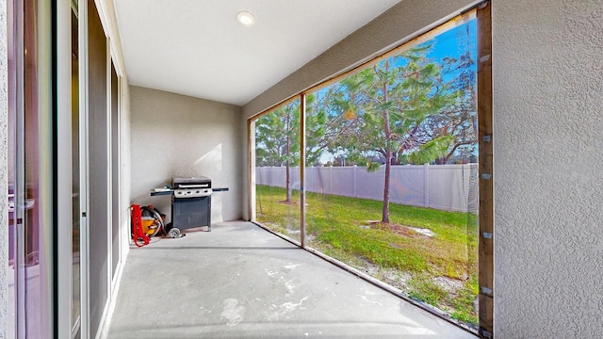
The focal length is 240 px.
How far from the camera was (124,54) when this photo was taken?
10.3 ft

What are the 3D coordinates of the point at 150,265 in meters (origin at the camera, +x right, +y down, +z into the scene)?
(-1.86, 1.18, 2.92)

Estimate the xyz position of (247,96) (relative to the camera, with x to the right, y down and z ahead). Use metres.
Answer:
(-1.10, -1.48, 4.82)

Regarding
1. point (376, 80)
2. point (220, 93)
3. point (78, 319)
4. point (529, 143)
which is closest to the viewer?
point (78, 319)

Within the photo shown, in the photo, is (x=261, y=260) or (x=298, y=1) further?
(x=261, y=260)

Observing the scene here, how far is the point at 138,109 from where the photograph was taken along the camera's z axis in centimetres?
432

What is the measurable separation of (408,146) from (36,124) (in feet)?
7.76

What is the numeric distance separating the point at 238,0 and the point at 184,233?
12.5 ft

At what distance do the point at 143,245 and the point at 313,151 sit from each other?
2967mm

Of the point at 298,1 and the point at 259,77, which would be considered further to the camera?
the point at 259,77

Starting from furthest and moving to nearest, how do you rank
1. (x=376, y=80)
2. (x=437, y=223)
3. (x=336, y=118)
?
(x=336, y=118) > (x=376, y=80) > (x=437, y=223)

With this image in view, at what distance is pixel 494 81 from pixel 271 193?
375 cm

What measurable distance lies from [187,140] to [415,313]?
4697 mm

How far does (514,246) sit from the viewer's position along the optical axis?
1.49 m

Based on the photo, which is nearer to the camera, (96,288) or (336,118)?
(96,288)

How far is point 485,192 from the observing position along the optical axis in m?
1.64

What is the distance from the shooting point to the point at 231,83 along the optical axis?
4.12 m

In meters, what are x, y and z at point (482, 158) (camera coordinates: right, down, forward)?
(1.26, -0.08, 1.66)

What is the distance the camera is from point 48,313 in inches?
36.0

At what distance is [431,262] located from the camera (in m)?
2.10

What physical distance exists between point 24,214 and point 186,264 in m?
2.53

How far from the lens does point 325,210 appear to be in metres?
3.28

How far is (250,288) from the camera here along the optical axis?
2363 millimetres
